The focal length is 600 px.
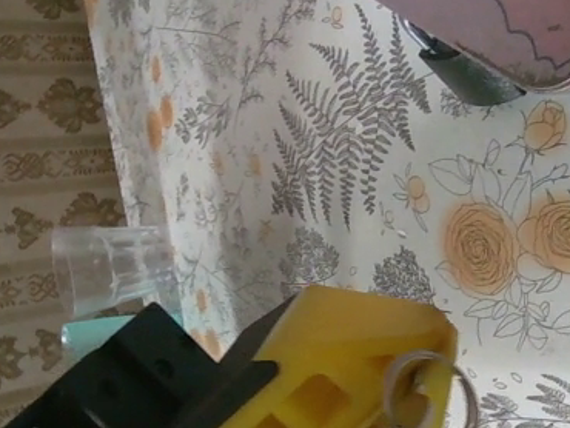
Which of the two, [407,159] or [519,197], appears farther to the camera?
[407,159]

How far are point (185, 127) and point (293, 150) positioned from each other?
167 millimetres

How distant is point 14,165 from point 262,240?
43.6 cm

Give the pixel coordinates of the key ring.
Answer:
[424,408]

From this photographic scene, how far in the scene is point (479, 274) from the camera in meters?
0.242

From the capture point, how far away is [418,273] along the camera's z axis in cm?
27.5

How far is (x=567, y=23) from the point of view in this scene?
0.117m

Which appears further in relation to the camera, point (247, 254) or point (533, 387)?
point (247, 254)

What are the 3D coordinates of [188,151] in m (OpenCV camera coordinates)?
(-0.077, -0.049, 0.500)

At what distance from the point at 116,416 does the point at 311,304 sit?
6.2 centimetres

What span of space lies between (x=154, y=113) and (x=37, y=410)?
17.02 inches

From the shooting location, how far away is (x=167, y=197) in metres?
0.560

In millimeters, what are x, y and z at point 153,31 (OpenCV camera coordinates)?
(-110, -153, 532)

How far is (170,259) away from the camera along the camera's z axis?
57.6 centimetres

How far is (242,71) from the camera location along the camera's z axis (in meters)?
0.401

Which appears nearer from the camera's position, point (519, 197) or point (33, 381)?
point (519, 197)

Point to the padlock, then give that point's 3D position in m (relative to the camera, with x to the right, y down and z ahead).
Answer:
(456, 68), at (0.059, -0.050, 0.207)

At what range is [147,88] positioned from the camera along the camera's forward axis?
22.36 inches

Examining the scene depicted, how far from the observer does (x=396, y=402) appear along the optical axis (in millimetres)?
121
